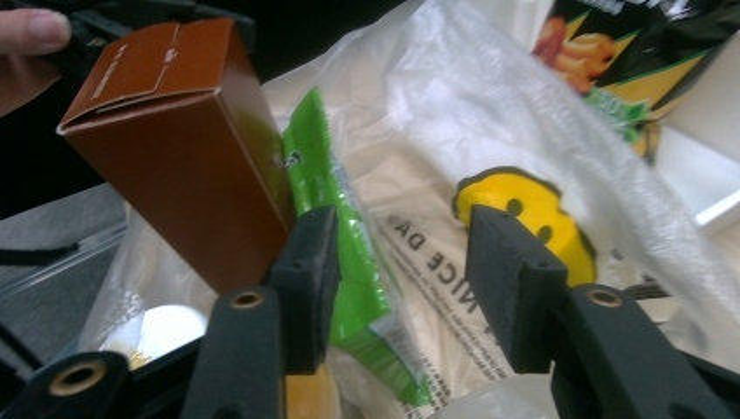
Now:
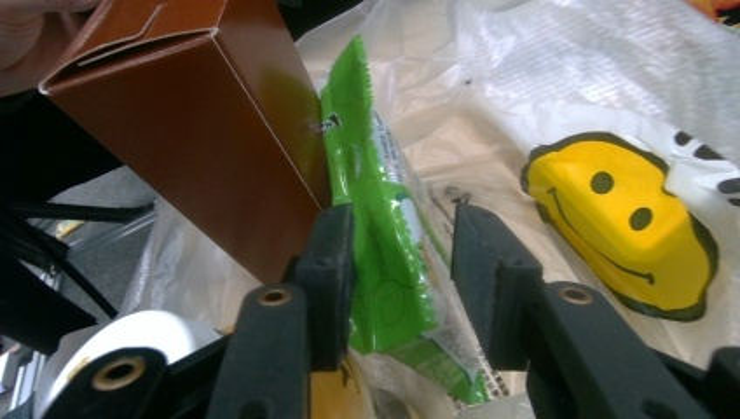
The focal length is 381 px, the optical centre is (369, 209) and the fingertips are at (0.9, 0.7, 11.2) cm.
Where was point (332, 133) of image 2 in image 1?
[295, 168]
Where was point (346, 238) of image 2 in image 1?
[327, 240]
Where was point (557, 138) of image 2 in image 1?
[476, 172]
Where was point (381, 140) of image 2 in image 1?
[337, 174]
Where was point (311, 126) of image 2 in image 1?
[277, 161]
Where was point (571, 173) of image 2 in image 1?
[491, 200]
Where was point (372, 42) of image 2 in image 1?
[324, 92]
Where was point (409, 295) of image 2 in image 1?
[365, 297]
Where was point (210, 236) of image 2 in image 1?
[183, 257]
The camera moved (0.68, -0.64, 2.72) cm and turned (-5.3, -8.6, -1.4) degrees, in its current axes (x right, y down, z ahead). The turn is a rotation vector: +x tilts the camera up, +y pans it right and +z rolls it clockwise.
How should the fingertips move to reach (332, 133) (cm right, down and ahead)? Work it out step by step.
In image 1: (295, 168)
Lens distortion: small
With the camera's turn undone = (295, 168) rotated by (5.3, 8.6, 1.4) degrees = (354, 132)
Disparity in x = 354 − 332 = 22 px
Pixels from centre = 354 − 369 = -15 px
Depth = (focal length × move right − pixels from centre × move ahead) ÷ disparity = (381 × 0.68 − (-15) × 2.72) ÷ 22 = (259.08 − (-40.8)) ÷ 22 = 299.88 ÷ 22 = 13.6 cm
Right of the camera = (x − centre x) × depth ÷ focal length = (332 − 369) × 13.6 ÷ 381 = -1.3 cm
Down from the camera = (y − centre y) × depth ÷ focal length = (133 − 209) × 13.6 ÷ 381 = -2.7 cm
Offset = (right, down, depth) − fingertips = (-1.3, -2.7, 13.6) − (0.9, 0.7, 11.2) = (-2.2, -3.4, 2.4) cm
Between the fingers? no
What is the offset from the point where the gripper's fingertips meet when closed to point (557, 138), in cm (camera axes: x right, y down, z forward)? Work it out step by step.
In image 1: (476, 172)
Lens distortion: small, but there's too little parallax to triangulate reliably
Depth ≈ 20.3 cm
Right of the camera = (x − centre x) × depth ÷ focal length = (557 − 369) × 20.3 ÷ 381 = 10.0 cm
Down from the camera = (y − centre y) × depth ÷ focal length = (138 − 209) × 20.3 ÷ 381 = -3.8 cm
Offset = (right, down, depth) − fingertips = (10.0, -3.8, 20.3) − (0.9, 0.7, 11.2) = (9.1, -4.5, 9.1) cm
Between the fingers? no
